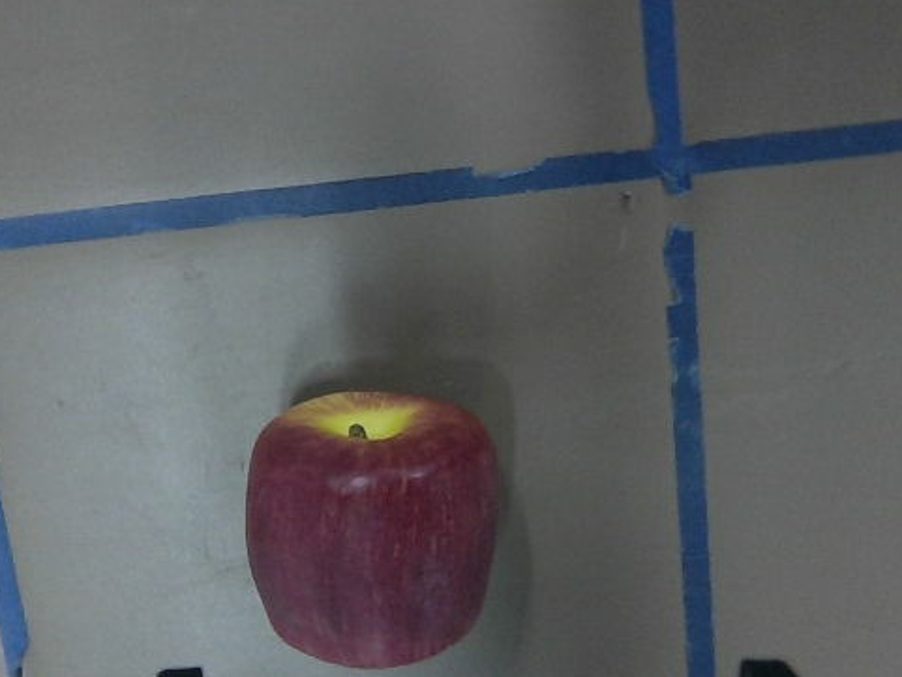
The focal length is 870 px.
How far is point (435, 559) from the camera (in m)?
0.233
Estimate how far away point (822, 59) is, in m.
0.272
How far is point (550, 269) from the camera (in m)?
0.285
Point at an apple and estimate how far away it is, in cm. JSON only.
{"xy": [370, 522], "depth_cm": 22.6}
